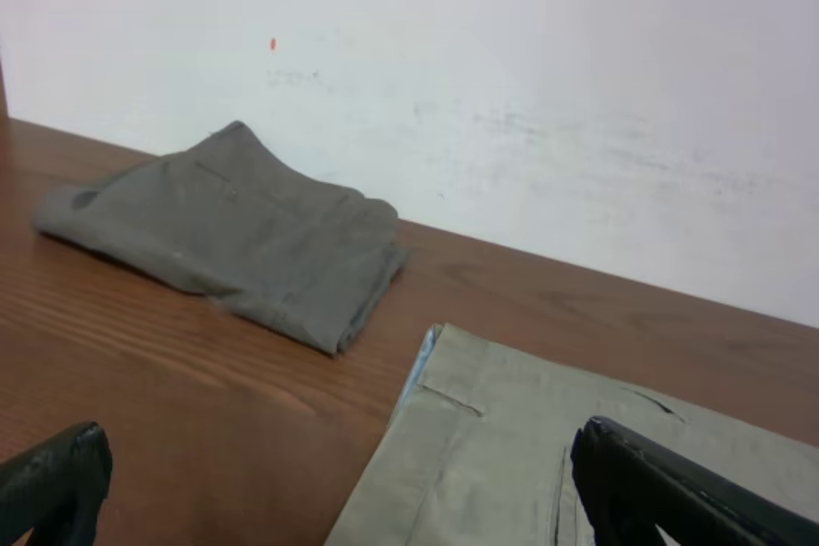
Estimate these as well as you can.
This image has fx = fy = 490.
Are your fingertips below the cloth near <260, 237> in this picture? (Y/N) Y.
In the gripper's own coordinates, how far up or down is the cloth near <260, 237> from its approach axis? Down 9.4 centimeters.
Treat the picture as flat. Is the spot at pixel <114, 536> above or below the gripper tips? Below.
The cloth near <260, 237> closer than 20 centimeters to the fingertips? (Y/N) N.
